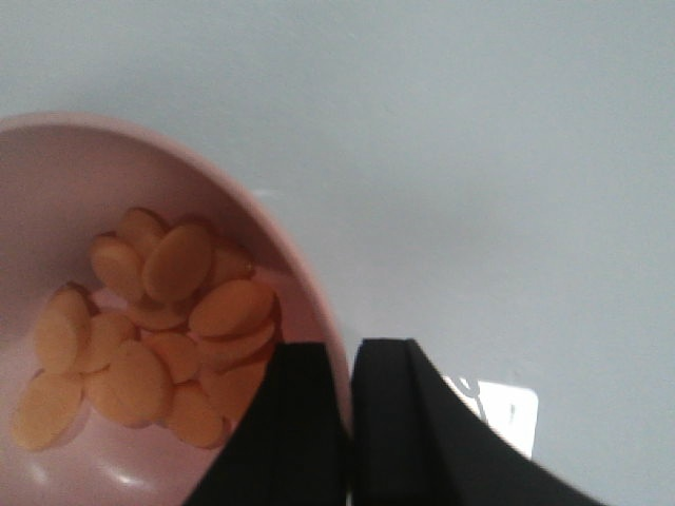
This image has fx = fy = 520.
Question: Say the depth of the bowl located at (64,168).
(a) 25.2 cm
(b) 12.6 cm
Answer: (b) 12.6 cm

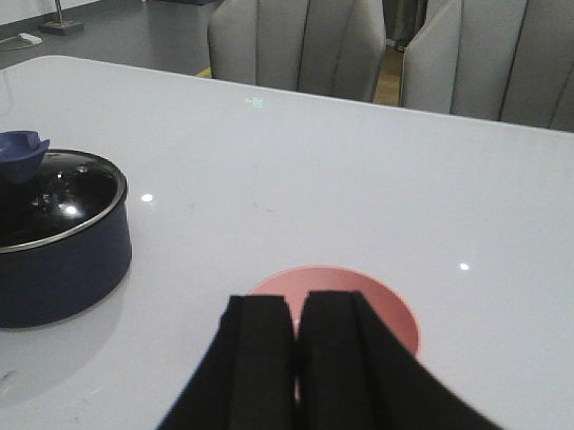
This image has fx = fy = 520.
Question: Say the depth of the bowl located at (393,314).
(a) 21.0 cm
(b) 40.8 cm
Answer: (b) 40.8 cm

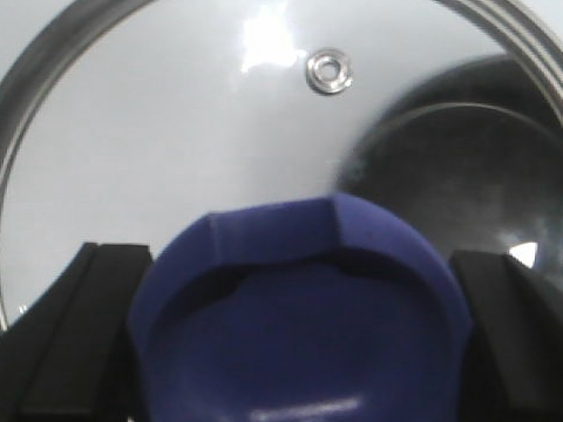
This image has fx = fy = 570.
Question: Say the depth of the spot at pixel (434,245).
(a) 30.4 cm
(b) 57.6 cm
Answer: (a) 30.4 cm

